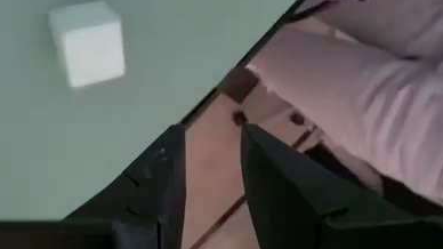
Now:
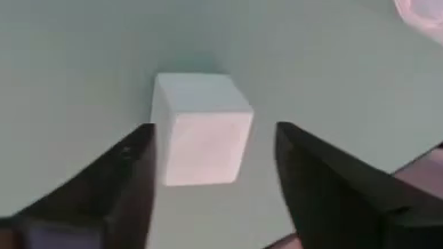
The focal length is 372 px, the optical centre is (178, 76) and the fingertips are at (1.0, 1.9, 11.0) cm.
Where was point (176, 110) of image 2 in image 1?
[64, 30]
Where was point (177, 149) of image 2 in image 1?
[72, 58]
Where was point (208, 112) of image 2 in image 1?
[86, 24]
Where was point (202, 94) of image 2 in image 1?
[83, 14]
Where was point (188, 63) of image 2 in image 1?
out of view
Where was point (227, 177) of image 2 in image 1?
[118, 72]
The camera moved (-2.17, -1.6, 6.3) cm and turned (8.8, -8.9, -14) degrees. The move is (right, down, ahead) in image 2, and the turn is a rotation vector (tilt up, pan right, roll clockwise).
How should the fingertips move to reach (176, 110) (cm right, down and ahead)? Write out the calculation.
Match in image 1: (64, 30)
Lens distortion: small
Without the rotation = (64, 30) rotated by (-8.8, 8.9, 14) degrees = (132, 69)
Shift in x = 132 - 176 = -44 px
Pixels from centre = 132 - 178 = -46 px
Depth = (focal length × move right - pixels from centre × move ahead) / shift = (372 × (-2.17) - (-46) × 6.3) / (-44) = (-807.24 - (-289.8)) / (-44) = -517.44 / (-44) = 11.8 cm
Right of the camera = (x - centre x) × depth / focal length = (176 - 178) × 11.8 / 372 = -0.1 cm
Down from the camera = (y - centre y) × depth / focal length = (110 - 76) × 11.8 / 372 = 1.1 cm
From the fingertips = (right, down, depth) - fingertips = (-0.1, 1.1, 11.8) - (1.0, 1.9, 11.0) = (-1.1, -0.8, 0.8) cm
Is that point where the fingertips would close? maybe
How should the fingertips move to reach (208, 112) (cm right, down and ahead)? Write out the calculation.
Match in image 1: (86, 24)
Lens distortion: small
Without the rotation = (86, 24) rotated by (-8.8, 8.9, 14) degrees = (154, 69)
Shift in x = 154 - 208 = -54 px
Pixels from centre = 154 - 178 = -24 px
Depth = (focal length × move right - pixels from centre × move ahead) / shift = (372 × (-2.17) - (-24) × 6.3) / (-54) = (-807.24 - (-151.2)) / (-54) = -656.04 / (-54) = 12.1 cm
Right of the camera = (x - centre x) × depth / focal length = (208 - 178) × 12.1 / 372 = 1.0 cm
Down from the camera = (y - centre y) × depth / focal length = (112 - 76) × 12.1 / 372 = 1.2 cm
From the fingertips = (right, down, depth) - fingertips = (1.0, 1.2, 12.1) - (1.0, 1.9, 11.0) = (0.0, -0.7, 1.1) cm
Is that point where the fingertips would close? maybe
